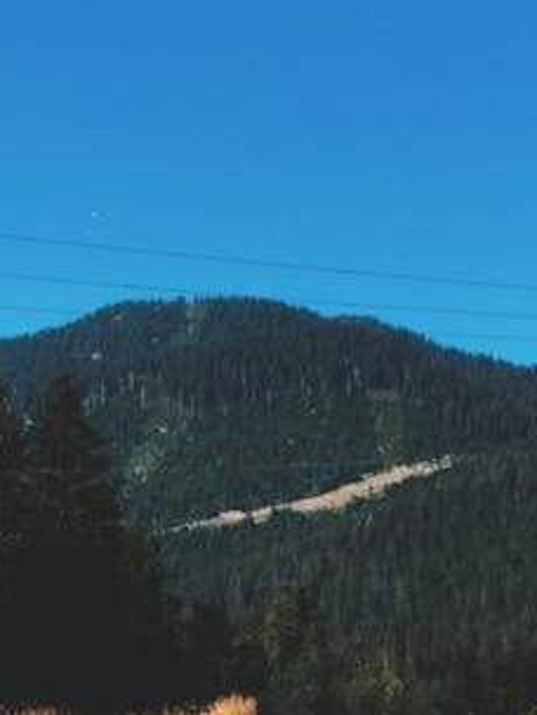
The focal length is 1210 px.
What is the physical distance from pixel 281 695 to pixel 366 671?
1359 cm

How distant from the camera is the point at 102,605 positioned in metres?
50.1

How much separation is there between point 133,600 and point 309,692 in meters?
20.0

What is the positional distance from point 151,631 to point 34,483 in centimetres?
1006

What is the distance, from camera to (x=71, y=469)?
58.6m

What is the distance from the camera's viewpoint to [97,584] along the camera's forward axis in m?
51.0

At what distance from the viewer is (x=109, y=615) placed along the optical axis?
4991cm

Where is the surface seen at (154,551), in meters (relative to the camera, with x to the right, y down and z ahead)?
(-6.59, 11.29, 70.94)

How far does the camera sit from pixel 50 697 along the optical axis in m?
49.3

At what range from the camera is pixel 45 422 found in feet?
193

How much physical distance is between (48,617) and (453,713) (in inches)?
1096

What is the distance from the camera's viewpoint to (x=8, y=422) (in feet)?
190

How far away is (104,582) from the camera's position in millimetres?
51413

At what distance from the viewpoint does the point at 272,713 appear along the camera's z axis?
3604 cm

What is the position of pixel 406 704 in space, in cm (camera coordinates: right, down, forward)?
(564, 1418, 4930)

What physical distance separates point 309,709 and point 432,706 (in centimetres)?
1583

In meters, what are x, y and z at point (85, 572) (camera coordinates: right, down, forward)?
(-7.66, 9.09, 51.74)
